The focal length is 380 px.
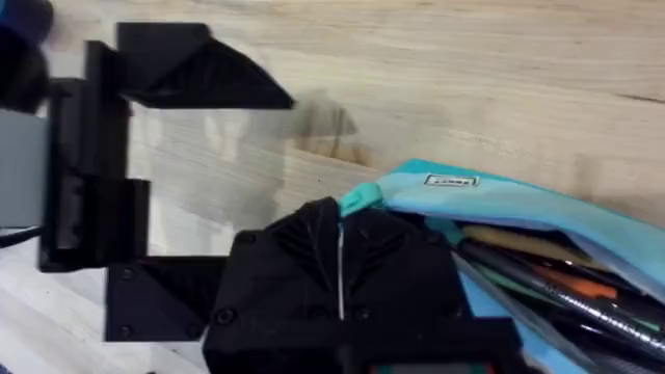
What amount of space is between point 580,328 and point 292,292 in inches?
7.64

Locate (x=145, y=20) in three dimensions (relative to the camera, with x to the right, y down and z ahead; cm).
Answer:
(-22.9, -19.4, 45.6)

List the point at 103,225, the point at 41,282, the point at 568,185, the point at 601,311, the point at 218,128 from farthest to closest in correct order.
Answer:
1. the point at 41,282
2. the point at 218,128
3. the point at 568,185
4. the point at 601,311
5. the point at 103,225

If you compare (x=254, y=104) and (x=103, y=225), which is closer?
(x=103, y=225)

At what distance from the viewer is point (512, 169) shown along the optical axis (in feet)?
0.92

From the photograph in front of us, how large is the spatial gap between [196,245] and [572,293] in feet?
1.06

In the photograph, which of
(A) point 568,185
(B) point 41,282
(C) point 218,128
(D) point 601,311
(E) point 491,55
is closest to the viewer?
(D) point 601,311

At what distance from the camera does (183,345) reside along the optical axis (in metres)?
0.38

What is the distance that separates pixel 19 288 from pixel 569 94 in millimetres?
642

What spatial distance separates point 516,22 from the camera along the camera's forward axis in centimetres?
29.2

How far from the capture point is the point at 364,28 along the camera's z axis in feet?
1.12

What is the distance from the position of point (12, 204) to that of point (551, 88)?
0.33m

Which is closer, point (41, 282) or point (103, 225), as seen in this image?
point (103, 225)

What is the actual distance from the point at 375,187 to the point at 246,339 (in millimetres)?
126

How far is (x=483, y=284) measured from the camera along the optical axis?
0.761ft

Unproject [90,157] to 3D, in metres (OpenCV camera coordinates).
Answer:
(-0.122, -0.012, 0.188)

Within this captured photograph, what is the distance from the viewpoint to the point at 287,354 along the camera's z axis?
98 millimetres

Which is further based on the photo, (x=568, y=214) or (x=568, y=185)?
(x=568, y=185)

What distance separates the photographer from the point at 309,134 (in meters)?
0.35

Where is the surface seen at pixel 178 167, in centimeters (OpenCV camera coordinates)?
(-17.0, -1.5, 40.7)

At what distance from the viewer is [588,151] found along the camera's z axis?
10.36 inches

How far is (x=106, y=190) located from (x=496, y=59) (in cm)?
28.0

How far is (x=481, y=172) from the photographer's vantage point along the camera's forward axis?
0.904ft
